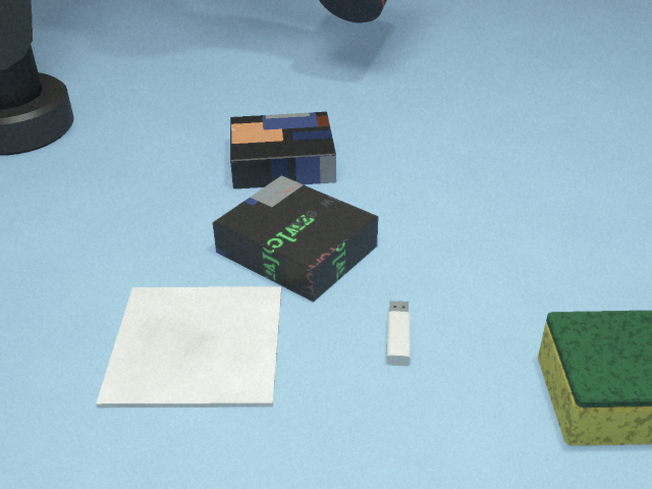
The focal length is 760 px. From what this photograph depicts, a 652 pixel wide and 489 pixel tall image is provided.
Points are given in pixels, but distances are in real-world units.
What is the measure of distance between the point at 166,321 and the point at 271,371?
0.08 metres

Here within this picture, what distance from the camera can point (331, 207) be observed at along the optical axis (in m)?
0.53

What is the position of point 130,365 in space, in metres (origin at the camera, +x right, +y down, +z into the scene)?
(-0.115, 0.071, 0.446)

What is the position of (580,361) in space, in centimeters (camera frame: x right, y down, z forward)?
(13.4, 6.2, 39.9)

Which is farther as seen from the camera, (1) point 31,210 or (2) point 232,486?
(1) point 31,210

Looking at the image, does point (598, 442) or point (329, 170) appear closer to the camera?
point (598, 442)

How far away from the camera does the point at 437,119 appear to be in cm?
68.6

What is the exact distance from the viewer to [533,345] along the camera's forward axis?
46.0 cm

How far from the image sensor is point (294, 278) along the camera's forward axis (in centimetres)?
49.2

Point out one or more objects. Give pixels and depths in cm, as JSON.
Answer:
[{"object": "box", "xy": [281, 149], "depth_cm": 59.5}, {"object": "USB stick", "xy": [398, 334], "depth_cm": 45.6}, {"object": "tile", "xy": [195, 348], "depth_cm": 45.6}]

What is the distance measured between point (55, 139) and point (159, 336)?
277 mm

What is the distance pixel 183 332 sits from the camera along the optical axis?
468mm

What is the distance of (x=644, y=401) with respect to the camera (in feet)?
1.24

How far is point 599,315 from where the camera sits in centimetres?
42.6

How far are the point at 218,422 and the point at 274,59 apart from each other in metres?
0.48

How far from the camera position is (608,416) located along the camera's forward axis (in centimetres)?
38.5

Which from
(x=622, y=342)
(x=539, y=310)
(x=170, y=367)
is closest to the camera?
(x=622, y=342)

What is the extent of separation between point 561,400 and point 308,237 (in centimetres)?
19.1
